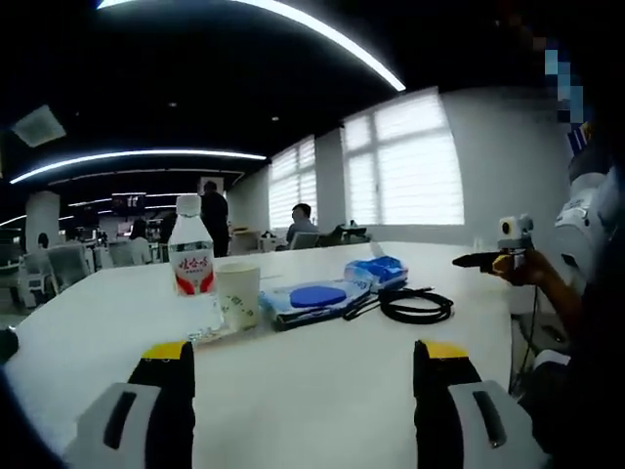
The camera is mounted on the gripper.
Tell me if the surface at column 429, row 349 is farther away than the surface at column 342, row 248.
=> no
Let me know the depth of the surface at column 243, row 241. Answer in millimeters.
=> 3202
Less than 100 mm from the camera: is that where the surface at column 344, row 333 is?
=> no
